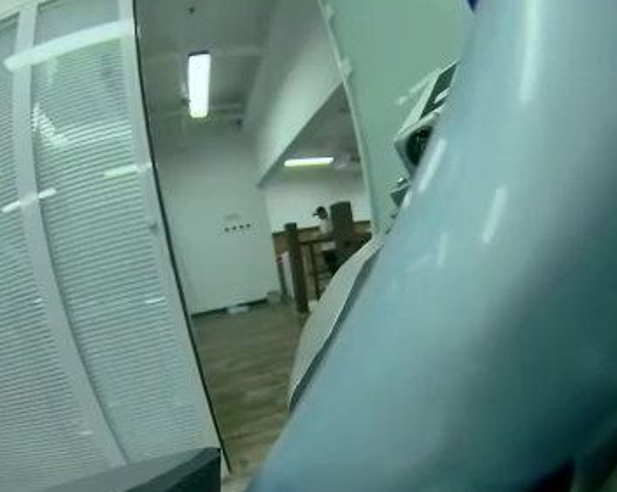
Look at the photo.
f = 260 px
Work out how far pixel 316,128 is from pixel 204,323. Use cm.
Roughly 336.4 centimeters.

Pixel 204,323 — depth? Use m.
Roughly 4.110 meters from the viewpoint.

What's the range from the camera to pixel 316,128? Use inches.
It's about 120.1 inches away.

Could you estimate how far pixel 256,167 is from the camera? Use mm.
It's about 4971 millimeters away.

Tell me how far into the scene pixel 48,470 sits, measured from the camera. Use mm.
Maybe 558 millimeters.

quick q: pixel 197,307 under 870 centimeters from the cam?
Yes

